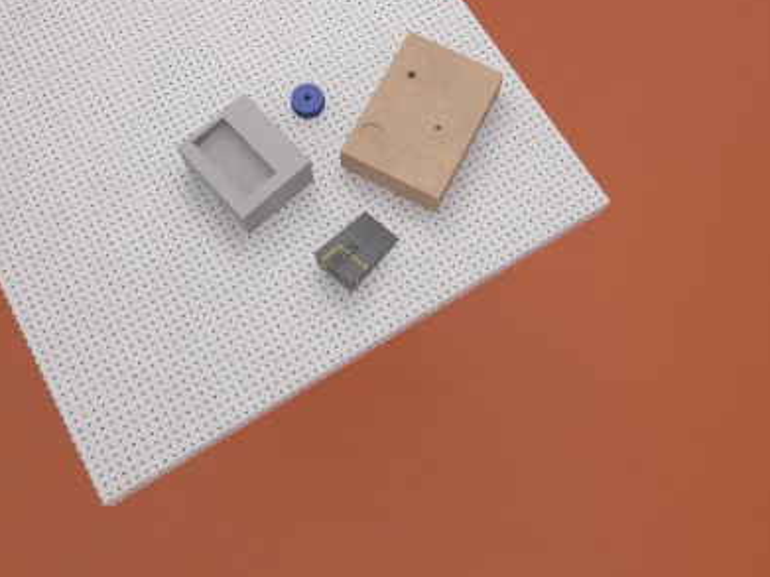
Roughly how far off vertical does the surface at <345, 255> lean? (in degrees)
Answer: 61°.
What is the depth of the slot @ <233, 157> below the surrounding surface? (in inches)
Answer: 0.6 inches.
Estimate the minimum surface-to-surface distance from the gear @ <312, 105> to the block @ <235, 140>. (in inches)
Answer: 1.3 inches.
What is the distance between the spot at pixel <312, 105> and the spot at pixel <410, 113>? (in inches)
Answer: 3.9 inches.
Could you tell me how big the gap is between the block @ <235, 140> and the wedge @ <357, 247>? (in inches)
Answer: 2.2 inches.
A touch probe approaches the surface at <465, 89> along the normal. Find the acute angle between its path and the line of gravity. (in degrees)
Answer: 0°.
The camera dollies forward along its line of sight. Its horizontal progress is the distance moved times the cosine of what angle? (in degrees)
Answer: 76°.
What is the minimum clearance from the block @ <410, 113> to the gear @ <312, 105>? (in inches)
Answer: 1.7 inches.
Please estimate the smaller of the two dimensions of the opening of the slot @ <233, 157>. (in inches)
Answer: 1.5 inches.
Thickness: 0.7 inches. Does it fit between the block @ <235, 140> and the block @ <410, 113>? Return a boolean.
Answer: True
